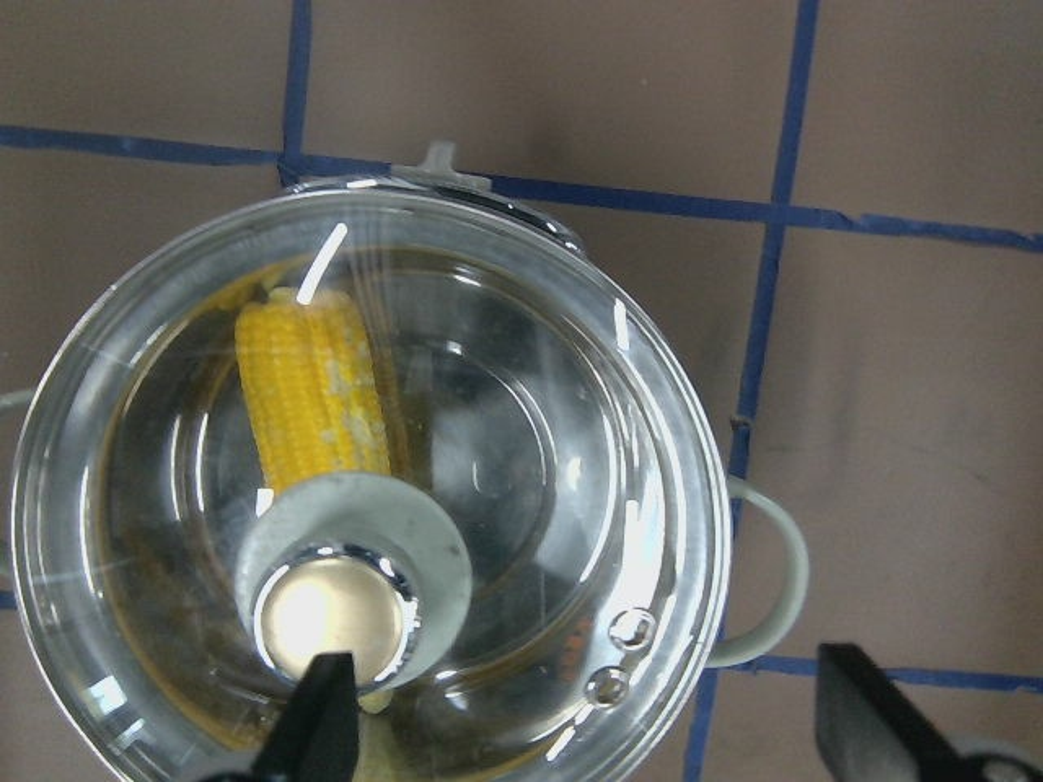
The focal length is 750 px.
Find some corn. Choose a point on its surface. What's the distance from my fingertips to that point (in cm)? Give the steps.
Where the fingertips would meet: pixel (582, 669), depth: about 16.0 cm
Corn: pixel (302, 354), depth: about 28.3 cm
Forward = object depth - fingertip depth = 28.3 - 16.0 = 12.3 cm
Right of the fingertips: about -9.7 cm
Down from the fingertips: about -7.2 cm
Straight-line distance = sqrt(forward^2 + right^2 + down^2) = sqrt(12.3^2 + (-9.7)^2 + (-7.2)^2) = 17.2 cm
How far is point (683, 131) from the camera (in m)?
0.368
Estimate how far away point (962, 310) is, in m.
0.384
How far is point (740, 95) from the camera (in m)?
0.366
